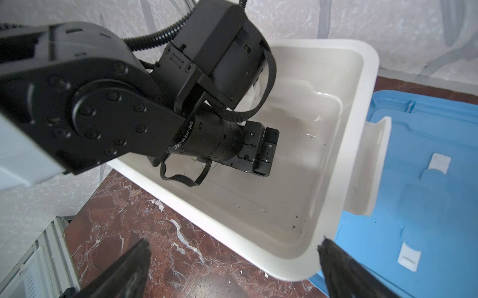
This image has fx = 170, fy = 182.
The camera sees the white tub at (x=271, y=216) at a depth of 30.2 centimeters.
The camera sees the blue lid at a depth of 23.4 centimeters.
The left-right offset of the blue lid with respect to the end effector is 27.2 centimeters to the right.
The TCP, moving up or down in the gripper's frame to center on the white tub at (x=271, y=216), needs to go 14.8 centimeters down.
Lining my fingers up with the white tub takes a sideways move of 7.2 centimeters to the right.
